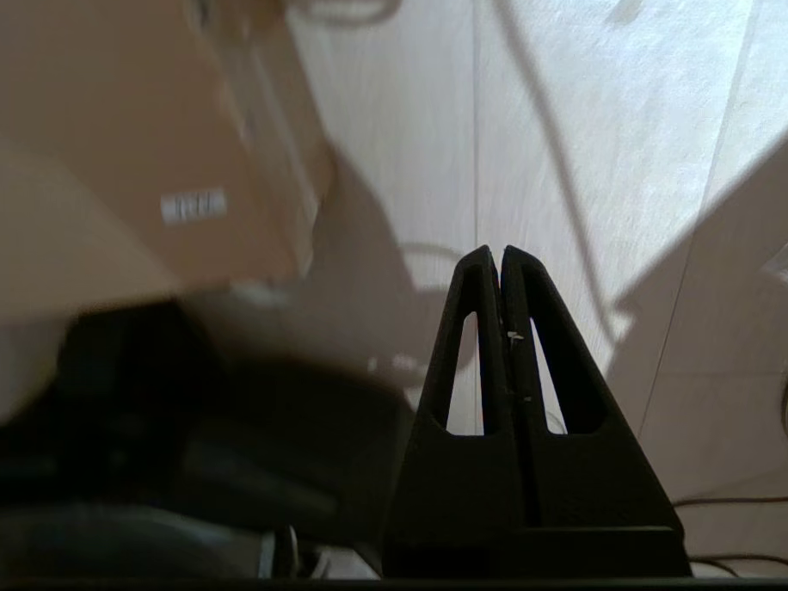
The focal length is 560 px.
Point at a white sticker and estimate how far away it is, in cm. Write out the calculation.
Position in the image: (187, 206)
Endpoints: (161, 210), (227, 202)
Size in pixels = √((227 - 161)² + (210 - 202)²) = 66 px
Actual size ≈ 4.0 cm
Depth = focal length × actual size / size in pixels = 560 × 4.0 / 66 = 33.9 cm
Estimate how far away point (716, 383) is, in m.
0.605
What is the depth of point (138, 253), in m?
0.335
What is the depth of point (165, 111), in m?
0.286
